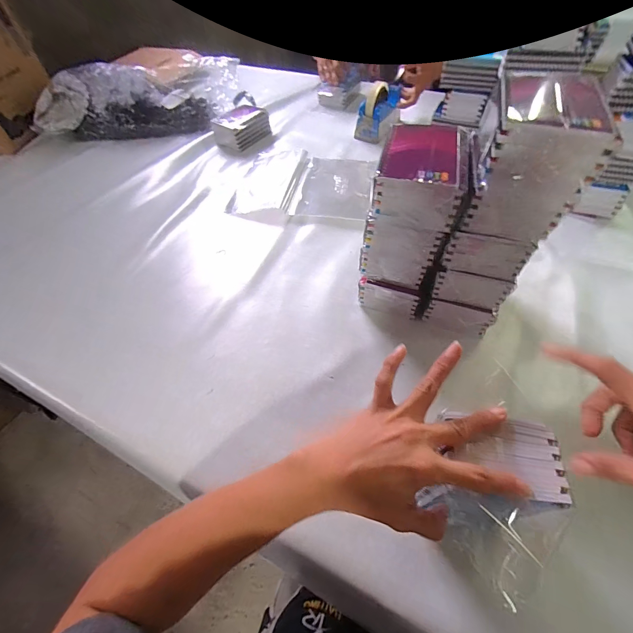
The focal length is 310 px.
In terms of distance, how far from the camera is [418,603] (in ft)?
0.951

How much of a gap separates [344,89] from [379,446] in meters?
0.985

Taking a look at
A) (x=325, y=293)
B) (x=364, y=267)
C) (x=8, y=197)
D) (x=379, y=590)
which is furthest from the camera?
(x=8, y=197)

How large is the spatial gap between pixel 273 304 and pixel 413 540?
0.358 m

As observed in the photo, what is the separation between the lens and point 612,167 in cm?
55.5

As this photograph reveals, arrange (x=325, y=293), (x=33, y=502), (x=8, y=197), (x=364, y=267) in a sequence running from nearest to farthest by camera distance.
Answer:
(x=364, y=267)
(x=325, y=293)
(x=8, y=197)
(x=33, y=502)

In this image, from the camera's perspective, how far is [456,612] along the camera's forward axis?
286mm

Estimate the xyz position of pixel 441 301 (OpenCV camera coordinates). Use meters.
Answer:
(0.177, -0.021, 0.444)

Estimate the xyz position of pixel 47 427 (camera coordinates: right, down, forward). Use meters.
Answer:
(-1.025, 0.421, 1.189)

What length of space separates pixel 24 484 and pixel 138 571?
141.2 centimetres

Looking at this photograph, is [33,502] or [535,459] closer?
[535,459]

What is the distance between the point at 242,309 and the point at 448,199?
1.091ft

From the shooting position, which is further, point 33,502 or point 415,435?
point 33,502

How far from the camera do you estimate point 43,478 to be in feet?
3.829

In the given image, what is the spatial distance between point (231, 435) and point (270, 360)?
11.3 cm

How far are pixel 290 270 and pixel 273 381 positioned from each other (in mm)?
220

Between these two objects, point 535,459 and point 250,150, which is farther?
point 250,150

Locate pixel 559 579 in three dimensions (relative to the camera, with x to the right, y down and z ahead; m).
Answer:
(0.229, 0.248, 0.294)

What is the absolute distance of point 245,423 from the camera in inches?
15.74

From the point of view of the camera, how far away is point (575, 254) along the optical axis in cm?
54.6

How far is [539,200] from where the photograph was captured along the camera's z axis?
303mm

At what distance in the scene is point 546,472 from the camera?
0.240m

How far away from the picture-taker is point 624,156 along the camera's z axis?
1.754 ft
